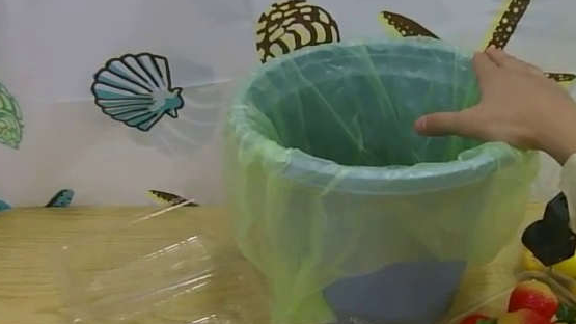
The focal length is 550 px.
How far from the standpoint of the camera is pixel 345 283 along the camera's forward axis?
460mm

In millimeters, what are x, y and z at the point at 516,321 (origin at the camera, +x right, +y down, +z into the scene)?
(183, 142, 418)

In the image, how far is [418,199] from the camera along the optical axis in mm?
345

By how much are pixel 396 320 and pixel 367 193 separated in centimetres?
20.8

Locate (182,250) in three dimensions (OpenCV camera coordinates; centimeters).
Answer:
(-11.8, 11.3, 63.2)

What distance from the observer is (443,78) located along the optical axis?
0.495 meters

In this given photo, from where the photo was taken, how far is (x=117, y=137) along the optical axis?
0.644 meters

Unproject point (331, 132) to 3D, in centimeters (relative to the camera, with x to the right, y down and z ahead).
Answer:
(4.3, -3.2, 53.5)

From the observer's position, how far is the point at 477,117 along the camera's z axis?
357 millimetres

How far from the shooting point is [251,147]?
0.372 meters

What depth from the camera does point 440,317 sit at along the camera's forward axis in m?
0.509

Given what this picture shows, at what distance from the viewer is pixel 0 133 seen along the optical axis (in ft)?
2.152

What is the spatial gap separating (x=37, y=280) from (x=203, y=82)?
296mm

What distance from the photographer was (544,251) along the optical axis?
0.335 metres
